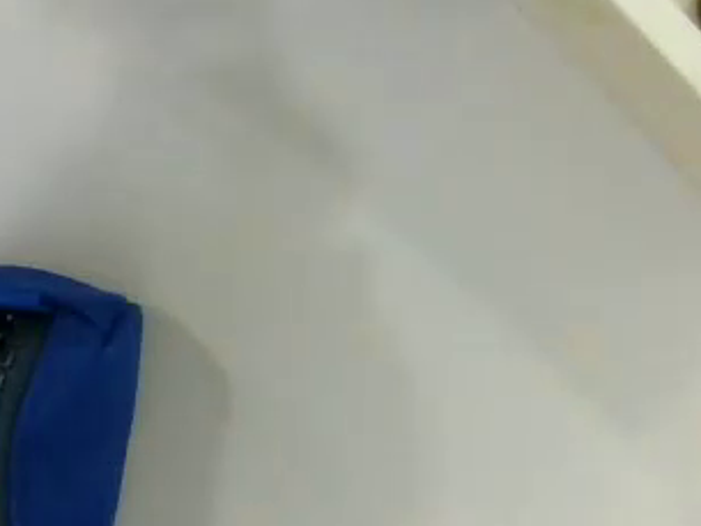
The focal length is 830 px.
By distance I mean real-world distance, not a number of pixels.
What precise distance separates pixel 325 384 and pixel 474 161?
112 millimetres

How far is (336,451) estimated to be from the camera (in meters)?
0.35

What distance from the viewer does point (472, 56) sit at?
33.0cm

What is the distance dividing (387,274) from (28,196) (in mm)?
149

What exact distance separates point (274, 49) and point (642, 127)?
0.509 feet

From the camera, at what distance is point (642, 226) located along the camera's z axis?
13.85 inches

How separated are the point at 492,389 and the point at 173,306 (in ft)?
0.46

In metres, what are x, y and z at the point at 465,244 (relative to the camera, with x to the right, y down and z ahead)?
(0.048, -0.008, 0.344)

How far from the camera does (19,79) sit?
0.31m

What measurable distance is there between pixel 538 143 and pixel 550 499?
162 millimetres

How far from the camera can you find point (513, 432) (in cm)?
36.3

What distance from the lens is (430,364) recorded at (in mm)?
352

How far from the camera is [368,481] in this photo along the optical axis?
35.9 cm

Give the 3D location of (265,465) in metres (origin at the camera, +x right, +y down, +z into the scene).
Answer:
(-0.036, 0.087, 0.352)

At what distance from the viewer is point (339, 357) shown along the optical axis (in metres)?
0.35

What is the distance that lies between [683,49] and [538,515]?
22.2 cm

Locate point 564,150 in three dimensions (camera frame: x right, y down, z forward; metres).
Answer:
(0.090, -0.048, 0.342)

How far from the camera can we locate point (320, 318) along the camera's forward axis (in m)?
0.34
